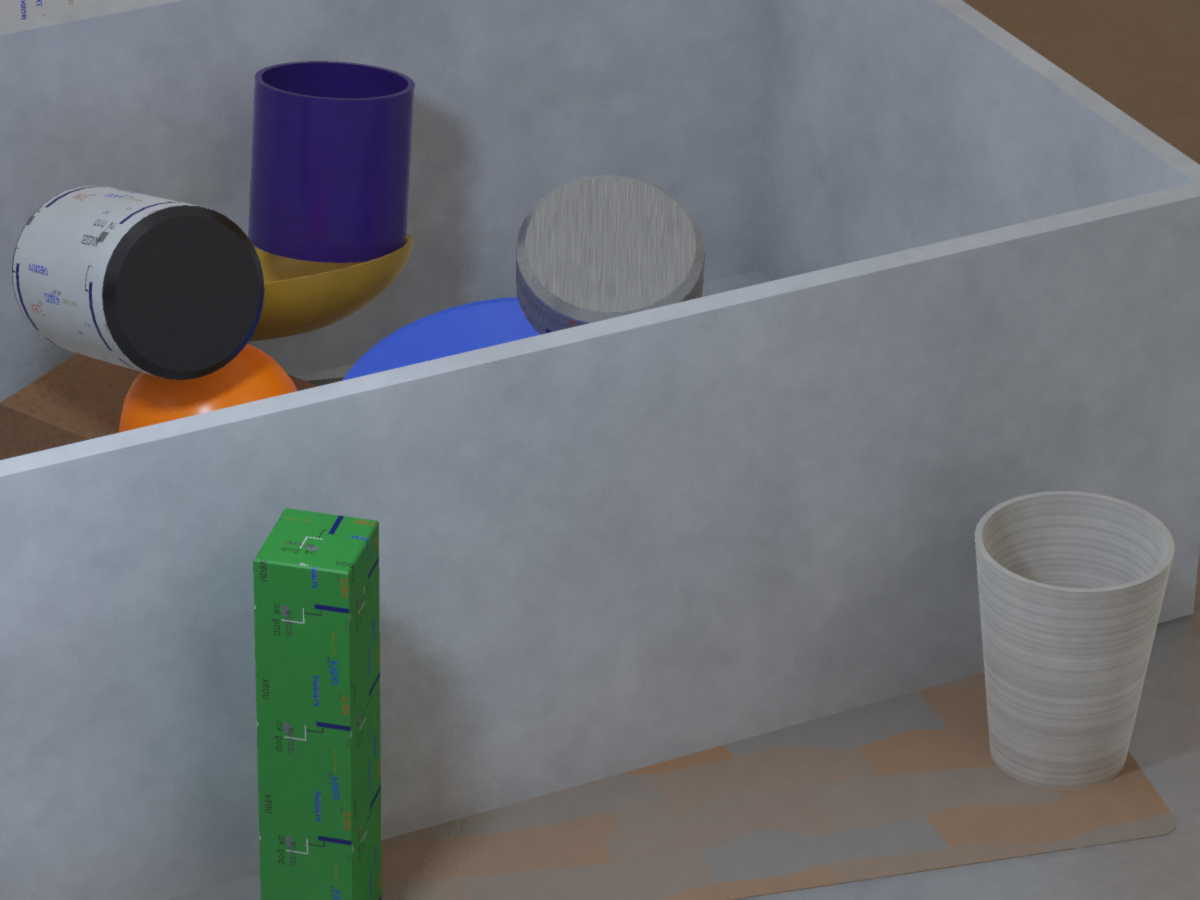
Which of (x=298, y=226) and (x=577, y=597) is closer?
(x=577, y=597)

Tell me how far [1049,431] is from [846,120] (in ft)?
1.037

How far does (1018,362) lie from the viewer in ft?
6.652

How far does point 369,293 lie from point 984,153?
30.2 centimetres

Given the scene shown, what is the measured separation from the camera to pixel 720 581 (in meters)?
2.002

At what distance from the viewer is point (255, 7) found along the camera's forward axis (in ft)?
7.285

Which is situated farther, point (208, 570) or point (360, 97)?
point (360, 97)

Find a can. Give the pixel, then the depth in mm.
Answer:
(606,253), 2079 mm

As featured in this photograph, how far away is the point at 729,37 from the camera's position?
236.3cm

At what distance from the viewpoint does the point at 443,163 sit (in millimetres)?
2314

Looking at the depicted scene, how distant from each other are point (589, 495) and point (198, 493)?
0.184 m

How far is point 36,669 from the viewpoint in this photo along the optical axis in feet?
6.068

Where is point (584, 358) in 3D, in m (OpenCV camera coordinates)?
(-0.006, -0.038, 1.911)

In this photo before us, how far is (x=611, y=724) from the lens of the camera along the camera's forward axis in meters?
2.009

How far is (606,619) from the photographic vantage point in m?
1.981

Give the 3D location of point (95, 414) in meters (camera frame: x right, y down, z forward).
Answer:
(-0.229, -0.016, 2.099)

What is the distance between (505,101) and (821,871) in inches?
20.44
